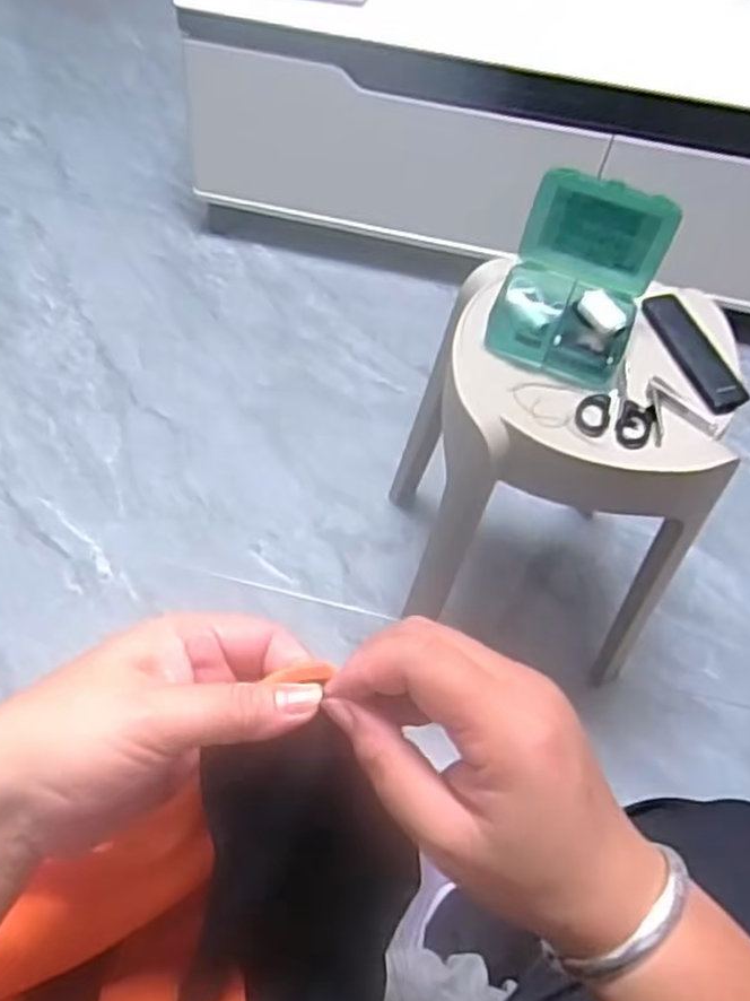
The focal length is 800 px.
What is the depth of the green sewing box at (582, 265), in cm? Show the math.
Opposite edges: (618, 181), (545, 373)
Real size ~ 19.6 cm
Size in the image = sqrt((618 - 545)**2 + (373 - 181)**2) = 205 px
Depth = focal length * real size / size in the image = 800 * 19.6 / 205 = 76.5 cm
